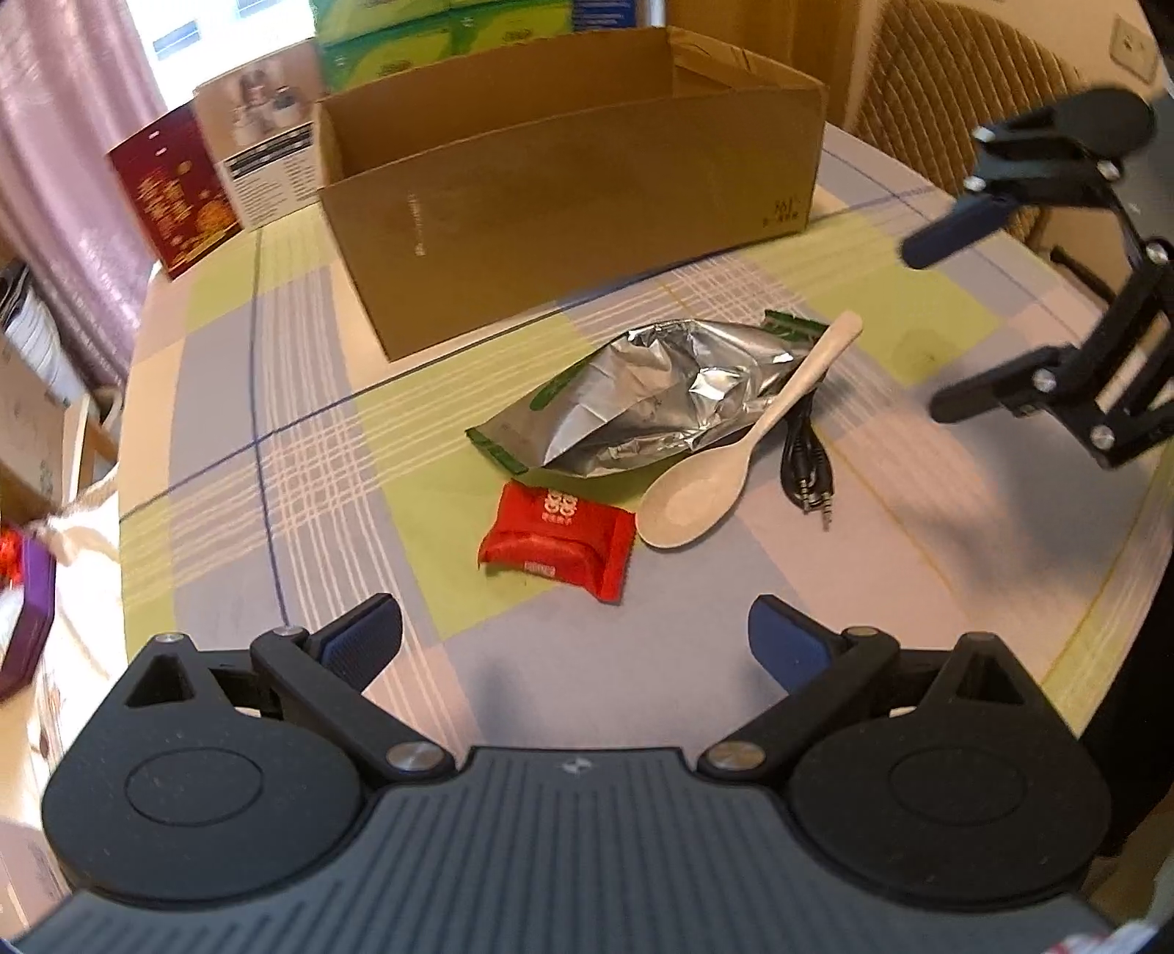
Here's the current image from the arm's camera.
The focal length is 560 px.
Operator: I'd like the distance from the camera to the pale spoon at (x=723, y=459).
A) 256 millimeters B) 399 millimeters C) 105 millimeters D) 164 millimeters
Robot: A)
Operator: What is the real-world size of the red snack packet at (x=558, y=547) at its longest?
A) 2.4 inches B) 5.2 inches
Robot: A)
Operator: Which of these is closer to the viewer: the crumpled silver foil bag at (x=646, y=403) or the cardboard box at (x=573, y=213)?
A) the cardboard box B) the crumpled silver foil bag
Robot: B)
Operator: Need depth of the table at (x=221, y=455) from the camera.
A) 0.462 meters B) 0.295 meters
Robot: B)
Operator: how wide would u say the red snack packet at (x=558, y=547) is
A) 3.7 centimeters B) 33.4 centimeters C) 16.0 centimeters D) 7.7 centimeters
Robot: A)
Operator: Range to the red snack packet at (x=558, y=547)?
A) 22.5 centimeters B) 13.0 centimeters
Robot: A)
